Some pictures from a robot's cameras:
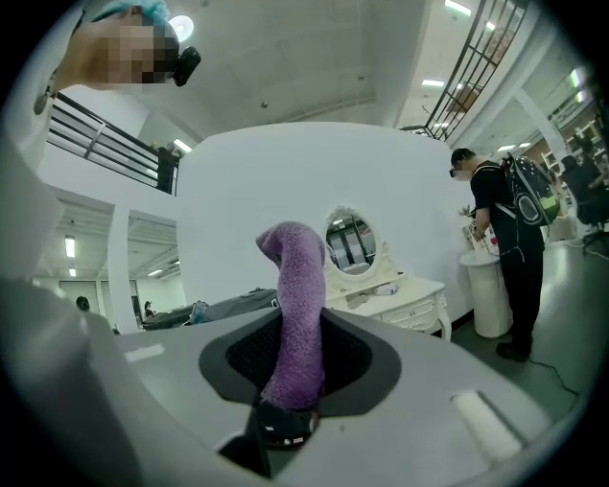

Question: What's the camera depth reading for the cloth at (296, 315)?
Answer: Roughly 10 centimetres

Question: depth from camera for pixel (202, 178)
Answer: Roughly 179 centimetres

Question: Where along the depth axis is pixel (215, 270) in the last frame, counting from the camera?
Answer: Roughly 158 centimetres

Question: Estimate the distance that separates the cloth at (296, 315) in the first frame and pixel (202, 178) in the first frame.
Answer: Roughly 250 centimetres

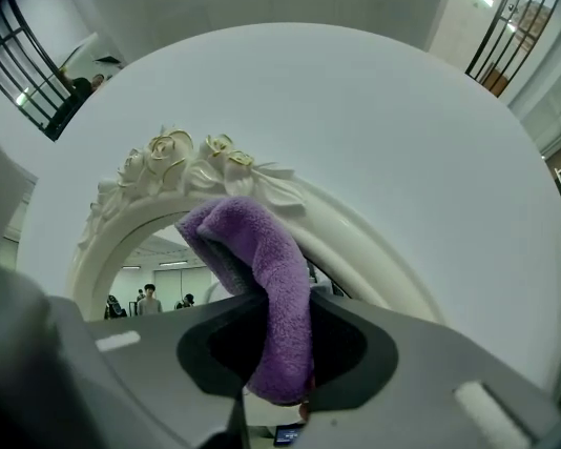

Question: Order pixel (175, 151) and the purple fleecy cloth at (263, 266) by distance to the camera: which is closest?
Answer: The purple fleecy cloth at (263, 266)

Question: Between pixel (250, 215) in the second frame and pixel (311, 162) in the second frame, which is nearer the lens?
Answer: Pixel (250, 215) in the second frame

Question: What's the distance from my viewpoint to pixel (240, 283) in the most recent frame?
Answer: Roughly 11 centimetres

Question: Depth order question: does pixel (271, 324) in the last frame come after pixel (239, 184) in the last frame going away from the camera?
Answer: No

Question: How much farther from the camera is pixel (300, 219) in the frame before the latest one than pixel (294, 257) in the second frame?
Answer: 131 centimetres

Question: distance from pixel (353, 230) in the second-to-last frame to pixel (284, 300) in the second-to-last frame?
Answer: Roughly 135 centimetres

